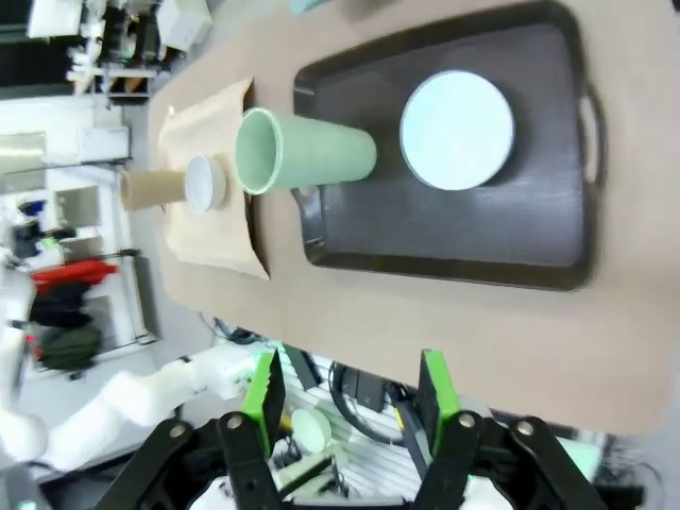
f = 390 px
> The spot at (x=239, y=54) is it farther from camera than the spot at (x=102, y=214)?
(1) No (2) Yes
1
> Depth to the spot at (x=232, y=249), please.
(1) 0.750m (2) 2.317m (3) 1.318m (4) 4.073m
1
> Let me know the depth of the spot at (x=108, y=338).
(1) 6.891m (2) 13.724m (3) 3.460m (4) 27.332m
3
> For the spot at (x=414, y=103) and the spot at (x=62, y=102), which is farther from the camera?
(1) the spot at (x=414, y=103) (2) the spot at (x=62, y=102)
2
